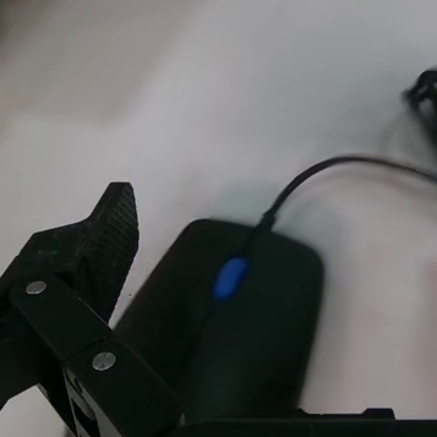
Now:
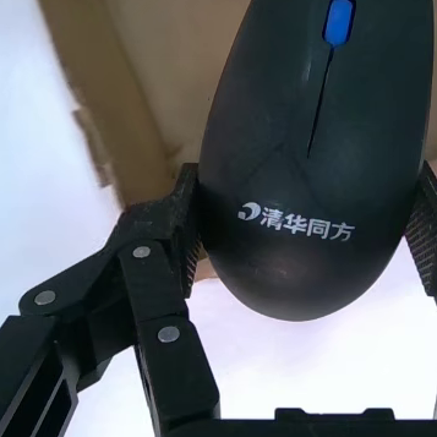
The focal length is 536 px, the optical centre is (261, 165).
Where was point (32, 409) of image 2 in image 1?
on the gripper
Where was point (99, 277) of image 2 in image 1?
on the gripper
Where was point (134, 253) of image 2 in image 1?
on the gripper
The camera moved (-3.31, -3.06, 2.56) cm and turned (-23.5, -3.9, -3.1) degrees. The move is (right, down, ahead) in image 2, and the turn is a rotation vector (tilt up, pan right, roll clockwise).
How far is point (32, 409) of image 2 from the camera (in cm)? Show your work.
Same point in image 1: it moves with the camera, so can't triangulate
Depth by eye ~ 8.6 cm
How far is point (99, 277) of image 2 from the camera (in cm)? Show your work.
Same point in image 1: it moves with the camera, so can't triangulate
Depth by eye ~ 10.9 cm
